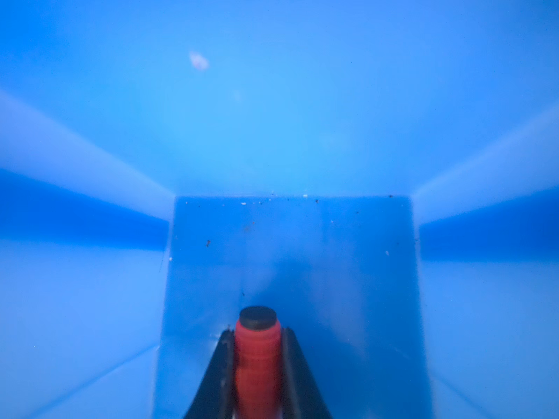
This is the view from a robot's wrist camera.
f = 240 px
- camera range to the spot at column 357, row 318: 0.118 m
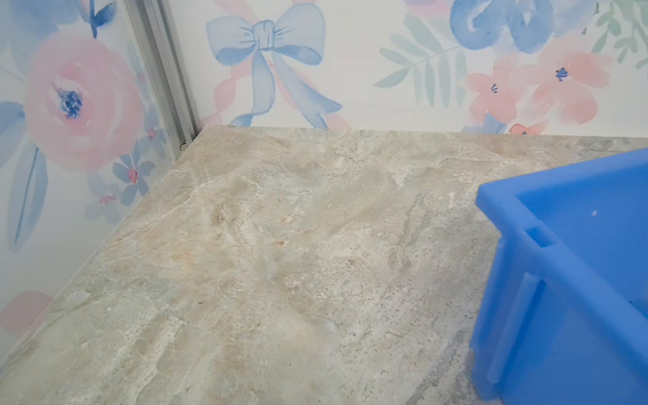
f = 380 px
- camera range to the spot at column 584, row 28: 0.387 m
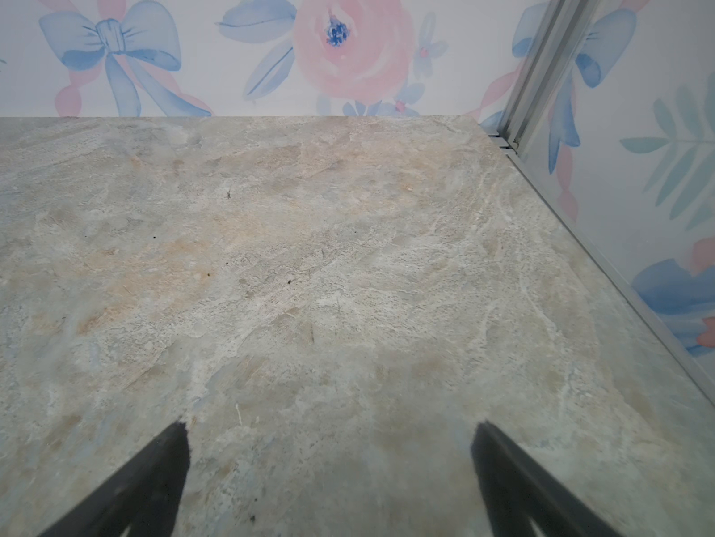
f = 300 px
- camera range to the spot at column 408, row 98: 0.409 m
